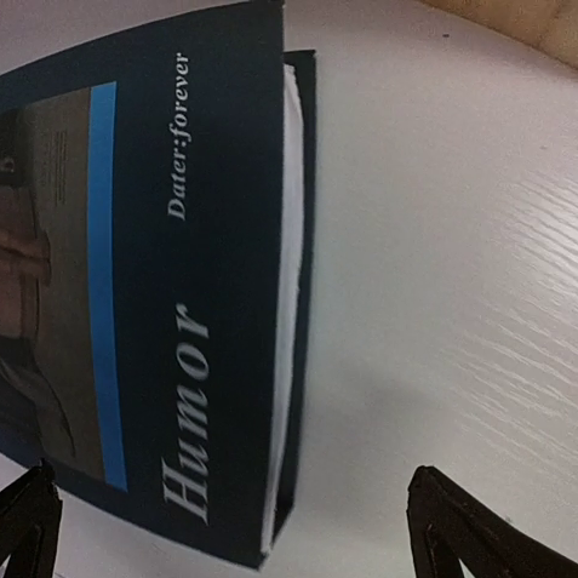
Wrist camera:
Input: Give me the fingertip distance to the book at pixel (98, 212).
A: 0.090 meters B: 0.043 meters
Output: A
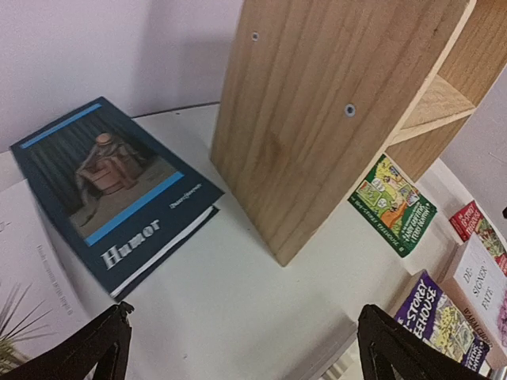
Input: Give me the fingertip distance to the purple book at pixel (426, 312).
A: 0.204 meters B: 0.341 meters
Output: B
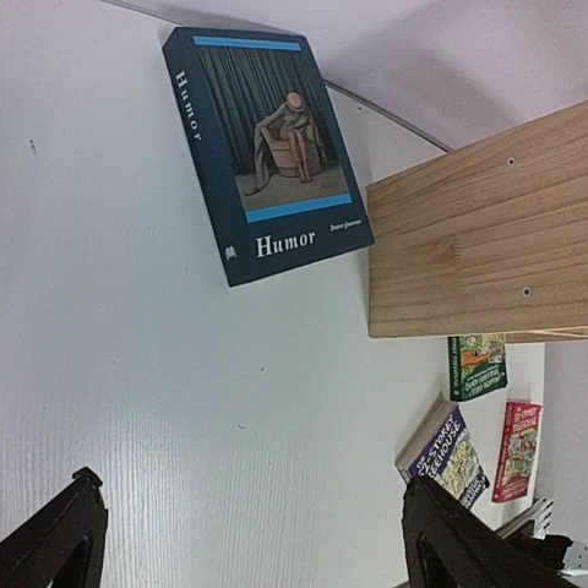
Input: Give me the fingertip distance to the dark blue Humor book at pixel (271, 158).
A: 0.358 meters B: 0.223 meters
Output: A
